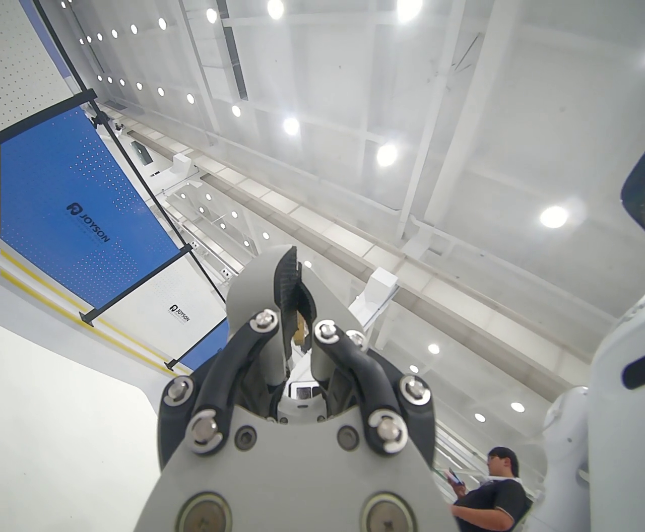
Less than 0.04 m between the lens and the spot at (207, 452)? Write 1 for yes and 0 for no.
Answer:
0
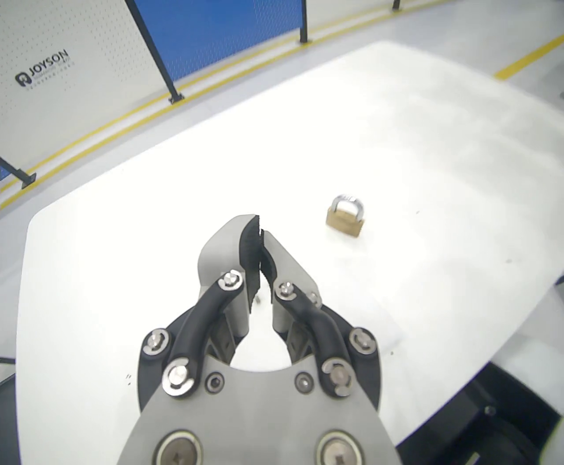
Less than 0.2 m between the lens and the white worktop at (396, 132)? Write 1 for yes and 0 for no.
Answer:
0
